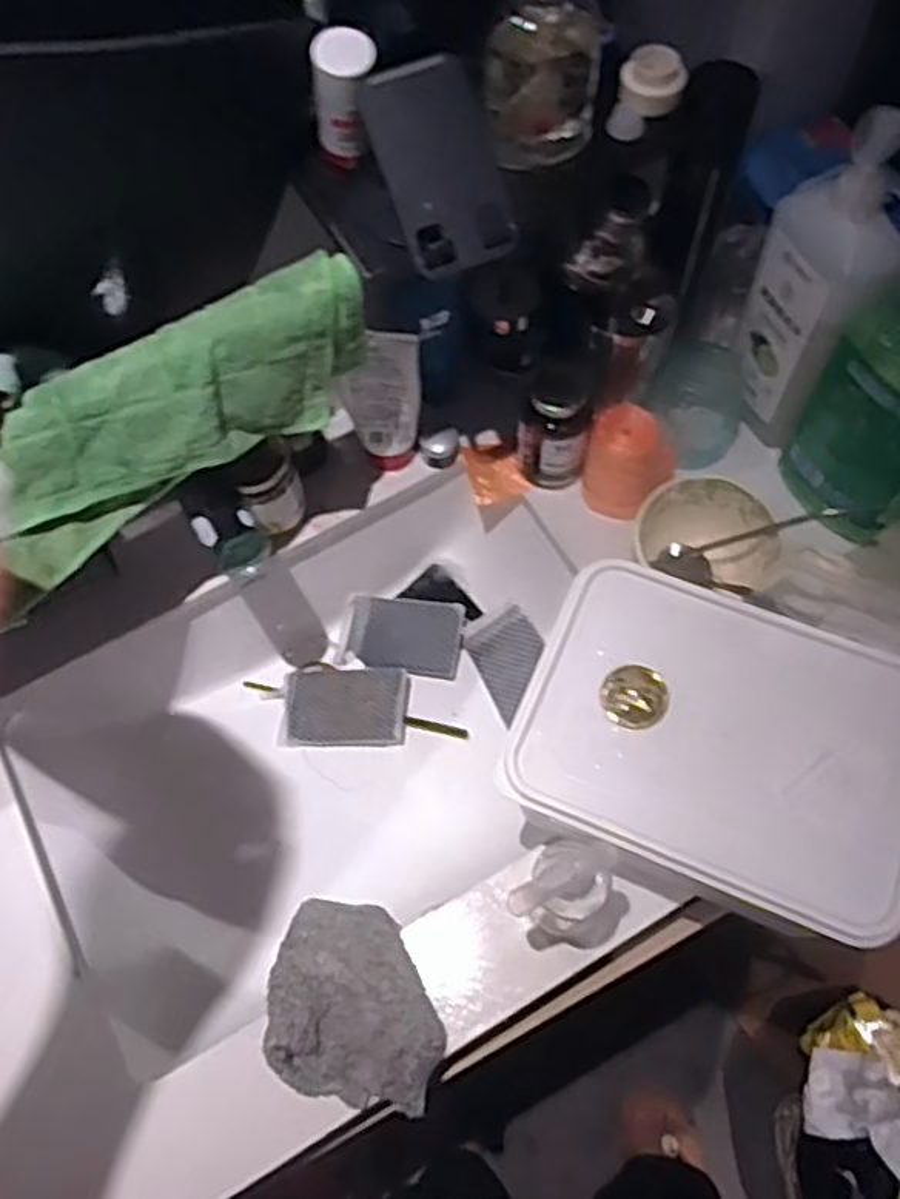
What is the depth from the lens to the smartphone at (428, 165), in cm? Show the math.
Opposite edges: (405, 65), (473, 268)
Actual size across the line of sight ≈ 12.7 cm
Size in pixels = sqrt((473 - 405)^2 + (268 - 65)^2) = 214 px
Focal length ≈ 900 px
Depth = focal length * actual size / size in pixels = 900 * 12.7 / 214 = 53.4 cm
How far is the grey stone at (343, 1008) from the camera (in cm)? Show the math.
Opposite edges: (357, 903), (357, 1110)
Actual size across the line of sight ≈ 14.6 cm
Size in pixels = 1110 - 903 = 207 px
Depth = focal length * actual size / size in pixels = 900 * 14.6 / 207 = 63.5 cm
